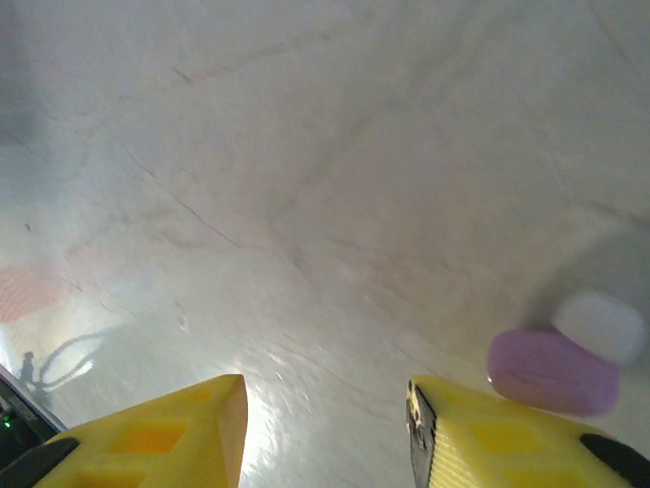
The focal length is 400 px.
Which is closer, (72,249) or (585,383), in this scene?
(585,383)

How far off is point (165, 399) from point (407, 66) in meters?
0.081

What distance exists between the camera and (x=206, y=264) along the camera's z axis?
13.9 cm

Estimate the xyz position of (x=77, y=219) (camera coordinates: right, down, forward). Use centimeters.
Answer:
(-11.5, -1.2, 18.7)

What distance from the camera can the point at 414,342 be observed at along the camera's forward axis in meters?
0.100

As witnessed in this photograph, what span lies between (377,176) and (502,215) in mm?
28

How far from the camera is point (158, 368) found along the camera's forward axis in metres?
0.187

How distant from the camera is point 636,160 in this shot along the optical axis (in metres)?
0.064

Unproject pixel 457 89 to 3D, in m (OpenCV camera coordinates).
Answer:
(0.026, -0.030, 0.076)

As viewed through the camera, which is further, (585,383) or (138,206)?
(138,206)

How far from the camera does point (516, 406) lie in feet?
0.239

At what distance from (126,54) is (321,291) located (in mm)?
100

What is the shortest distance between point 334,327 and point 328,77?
0.216ft

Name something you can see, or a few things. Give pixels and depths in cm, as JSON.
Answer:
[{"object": "bare table", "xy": [305, 183], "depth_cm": 10.4}]

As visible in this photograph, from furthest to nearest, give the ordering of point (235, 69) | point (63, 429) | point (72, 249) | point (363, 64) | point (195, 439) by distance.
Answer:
point (63, 429) > point (72, 249) > point (235, 69) > point (363, 64) > point (195, 439)

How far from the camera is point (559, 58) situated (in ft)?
0.215

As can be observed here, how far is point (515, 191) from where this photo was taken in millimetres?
76

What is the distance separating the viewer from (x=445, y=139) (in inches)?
3.16
